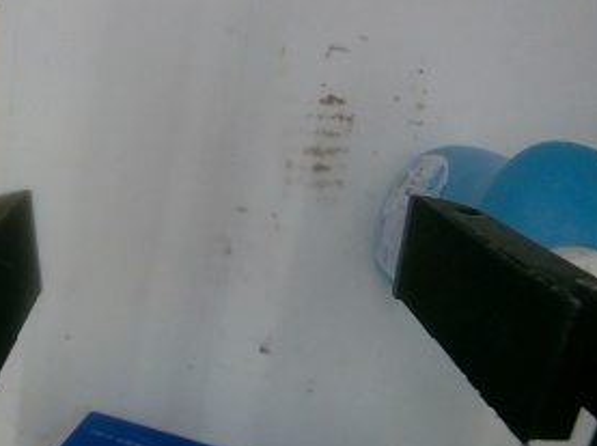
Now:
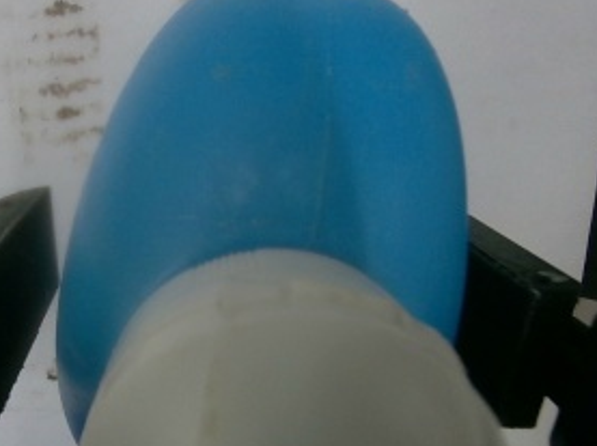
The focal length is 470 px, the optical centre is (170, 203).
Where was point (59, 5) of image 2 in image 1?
[330, 98]
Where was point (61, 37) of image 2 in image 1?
[327, 118]
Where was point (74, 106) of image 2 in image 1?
[325, 164]
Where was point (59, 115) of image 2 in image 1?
[313, 168]
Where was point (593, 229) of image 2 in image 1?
out of view
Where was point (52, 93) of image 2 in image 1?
[312, 153]
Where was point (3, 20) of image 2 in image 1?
[289, 102]
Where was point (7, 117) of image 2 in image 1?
[277, 164]
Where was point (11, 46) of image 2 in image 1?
[291, 119]
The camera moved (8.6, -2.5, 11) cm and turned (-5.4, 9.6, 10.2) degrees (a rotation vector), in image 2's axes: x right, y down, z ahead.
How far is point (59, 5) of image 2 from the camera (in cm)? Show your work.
In image 1: (330, 98)
Lens distortion: small
With the camera's turn undone = (330, 98) rotated by (5.4, -9.6, -10.2) degrees = (225, 36)
Shift in x = 225 − 59 = 166 px
Pixels from centre = 225 − 170 = 55 px
Depth = (focal length × move right − pixels from centre × move ahead) ÷ shift = (470 × 8.6 − 55 × 11) ÷ 166 = (4042 − 605) ÷ 166 = 3437 ÷ 166 = 20.7 cm
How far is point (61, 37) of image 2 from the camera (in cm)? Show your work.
In image 1: (327, 118)
Lens distortion: small
With the camera's turn undone = (327, 118) rotated by (5.4, -9.6, -10.2) degrees = (225, 56)
Shift in x = 225 − 61 = 164 px
Pixels from centre = 225 − 170 = 55 px
Depth = (focal length × move right − pixels from centre × move ahead) ÷ shift = (470 × 8.6 − 55 × 11) ÷ 164 = (4042 − 605) ÷ 164 = 3437 ÷ 164 = 21.0 cm
